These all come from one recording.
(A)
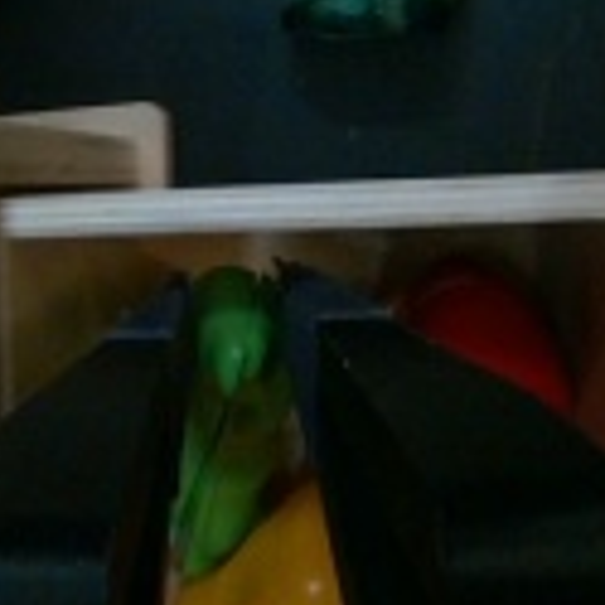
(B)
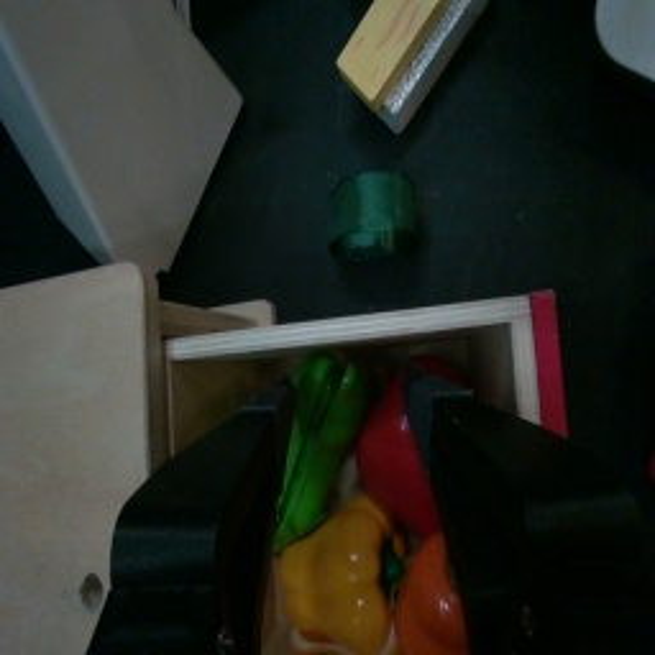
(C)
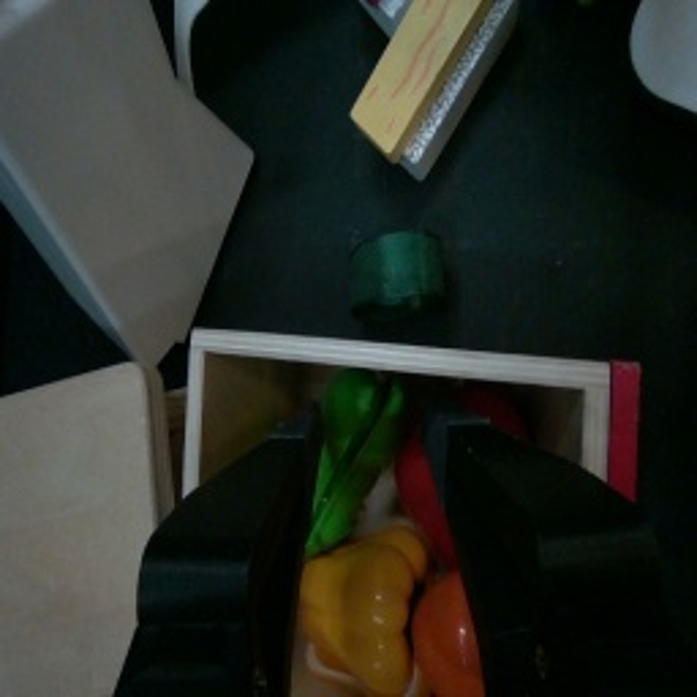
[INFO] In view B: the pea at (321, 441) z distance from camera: 6 inches.
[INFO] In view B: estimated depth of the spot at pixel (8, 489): 6 inches.
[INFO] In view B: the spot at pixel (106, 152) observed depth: 7 inches.
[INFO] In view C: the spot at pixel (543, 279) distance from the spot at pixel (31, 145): 8 inches.
